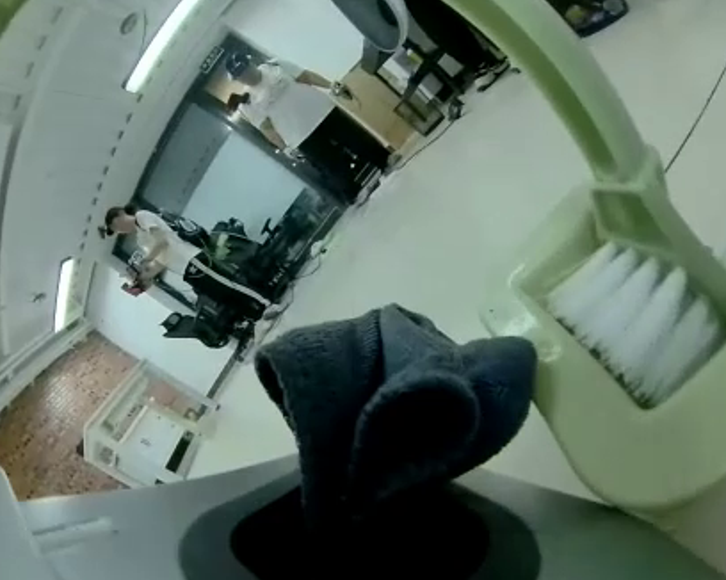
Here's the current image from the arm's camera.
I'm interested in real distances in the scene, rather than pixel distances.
1. Judging from the image, how far is pixel x=248, y=223 from pixel x=308, y=209?
2.7 ft
2. Judging from the image, how far is pixel x=162, y=159 from pixel x=210, y=369?
10.0 ft
3. Judging from the image, how far is pixel x=244, y=299 from pixel x=121, y=317?
10.3 ft
4. Would pixel x=162, y=159 be more than 4 ft from the camera in this shot? (yes/no)
Yes
5. I want to know how far pixel x=248, y=223 is from the camera.
10.9 ft
6. Distance of pixel x=244, y=299 from the lens?
6.3 ft
